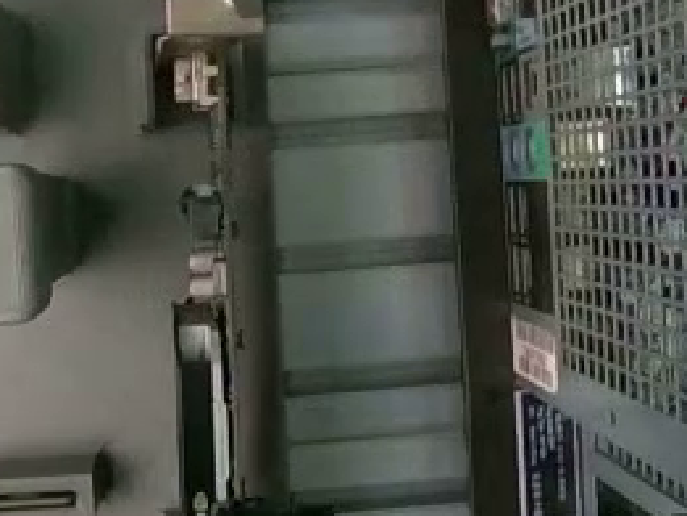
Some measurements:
Between the gpu @ <201, 406> and pixel <646, 3>, what's the distance? A rough figure will do. Tell me briefly.
Answer: A string stretched from the gpu @ <201, 406> to pixel <646, 3> would measure 13cm.
Between pixel <311, 348> and pixel <75, 264>, what's the distance? A rough figure will do. Tell me briefly.
Answer: A string stretched from pixel <311, 348> to pixel <75, 264> would measure 8cm.
Between pixel <93, 82> and pixel <319, 351>, what's the distance? A rough figure will do. Tell me briefly.
Answer: A string stretched from pixel <93, 82> to pixel <319, 351> would measure 11cm.
Between pixel <677, 396> and pixel <96, 219>, what's the distance? A rough figure will do. Tell me briefly.
Answer: A string stretched from pixel <677, 396> to pixel <96, 219> would measure 18cm.
What's the camera's distance to the gpu @ <201, 406>? A rough figure will do. Tell me briefly.
Answer: The gpu @ <201, 406> has a depth from the camera of 25cm.
Depth estimate for pixel <311, 348>, please. A rough figure will do. Tell me briefly.
Answer: The camera is separated from pixel <311, 348> by 34cm.
Pixel <96, 219> and pixel <646, 3>: which of them is farther from the lens? Tell me briefly.
Answer: Between pixel <96, 219> and pixel <646, 3>, the more distant from the lens is pixel <96, 219>.
From the camera, how far is pixel <75, 264>? A rough figure will do. Tell me briefly.
Answer: From where the picture was taken, pixel <75, 264> is about 31cm away.
